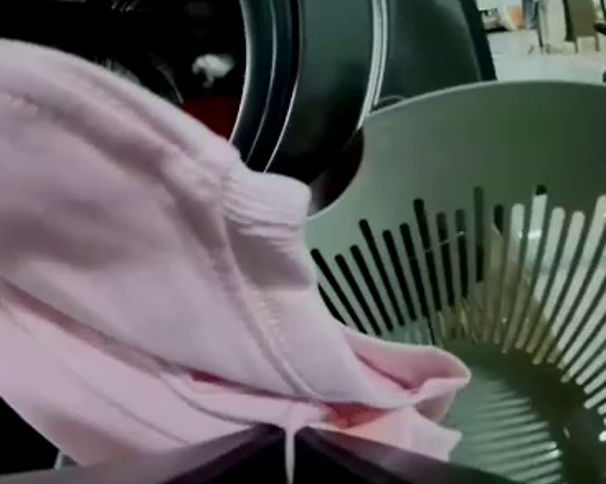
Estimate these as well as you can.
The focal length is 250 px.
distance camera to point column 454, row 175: 14.6cm
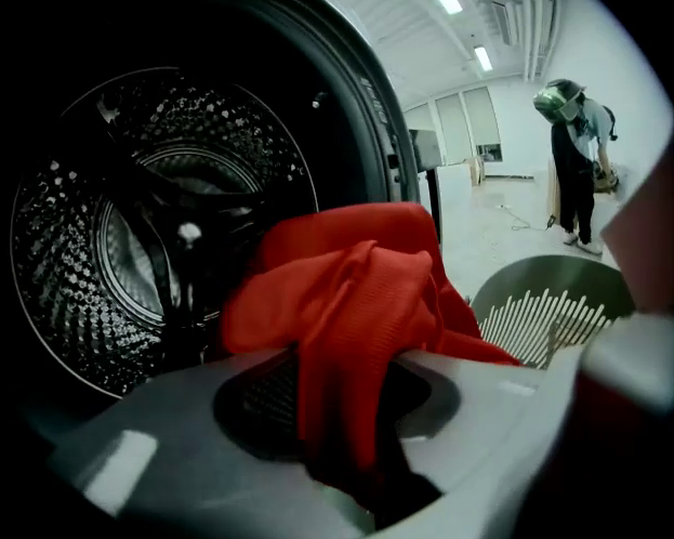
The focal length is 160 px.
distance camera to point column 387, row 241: 10.8cm
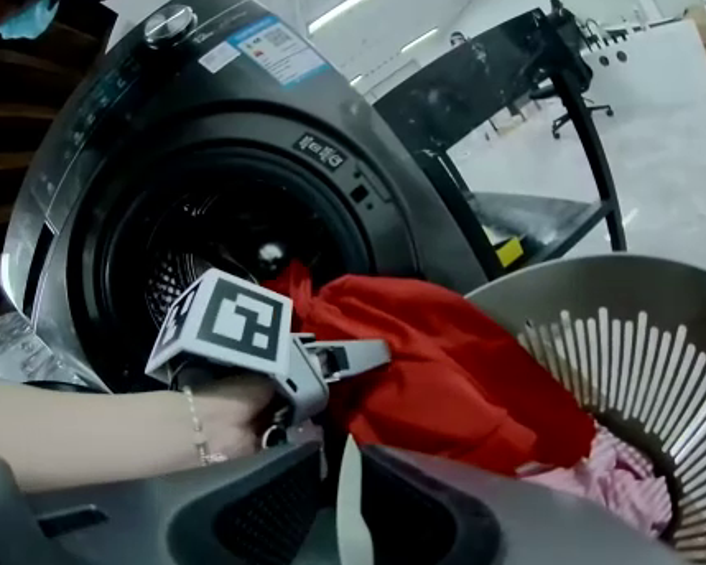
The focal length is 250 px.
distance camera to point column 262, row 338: 14.7cm
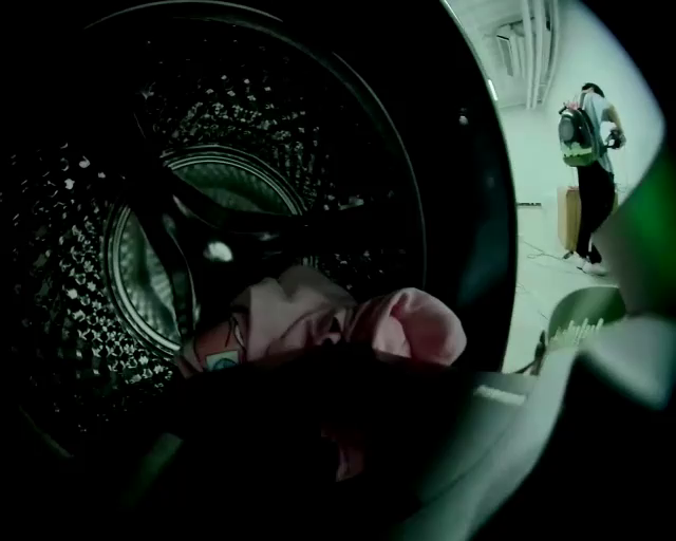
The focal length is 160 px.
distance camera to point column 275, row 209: 42.5cm
